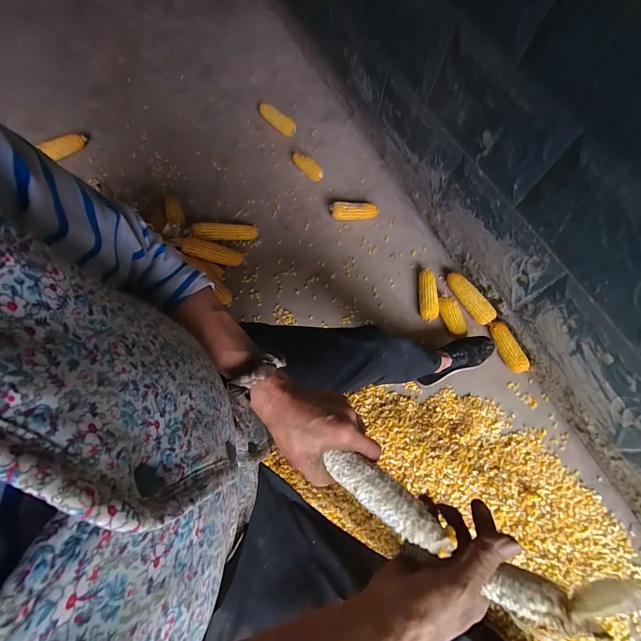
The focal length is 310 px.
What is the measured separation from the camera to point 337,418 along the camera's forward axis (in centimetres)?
29.4

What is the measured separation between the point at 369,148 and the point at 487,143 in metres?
0.596

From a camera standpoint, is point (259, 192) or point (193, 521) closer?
point (193, 521)

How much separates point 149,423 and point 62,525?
48 millimetres

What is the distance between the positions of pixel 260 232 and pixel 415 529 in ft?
3.240

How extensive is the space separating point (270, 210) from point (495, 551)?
1.093m

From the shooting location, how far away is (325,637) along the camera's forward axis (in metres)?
0.239

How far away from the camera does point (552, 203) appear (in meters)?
0.665

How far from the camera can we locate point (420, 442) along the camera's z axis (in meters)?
0.795

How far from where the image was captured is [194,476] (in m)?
0.159

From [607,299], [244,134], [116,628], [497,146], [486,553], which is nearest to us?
[116,628]

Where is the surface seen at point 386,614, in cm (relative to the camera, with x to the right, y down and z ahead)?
(5.2, 22.9, 24.1)

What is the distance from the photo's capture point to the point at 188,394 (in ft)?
0.604

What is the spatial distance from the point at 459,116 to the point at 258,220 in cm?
67.7

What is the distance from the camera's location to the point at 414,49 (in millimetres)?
930

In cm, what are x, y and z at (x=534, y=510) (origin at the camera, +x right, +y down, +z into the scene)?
(52.6, 46.7, 76.4)

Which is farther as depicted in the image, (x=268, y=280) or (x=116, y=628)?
(x=268, y=280)

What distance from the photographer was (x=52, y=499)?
0.097 meters

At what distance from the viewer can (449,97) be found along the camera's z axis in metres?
0.833

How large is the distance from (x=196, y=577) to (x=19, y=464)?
114 mm

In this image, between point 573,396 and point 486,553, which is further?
point 573,396

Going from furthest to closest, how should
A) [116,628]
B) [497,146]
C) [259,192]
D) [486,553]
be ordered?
1. [259,192]
2. [497,146]
3. [486,553]
4. [116,628]

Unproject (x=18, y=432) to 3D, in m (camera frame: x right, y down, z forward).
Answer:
(-0.095, 0.035, 0.098)
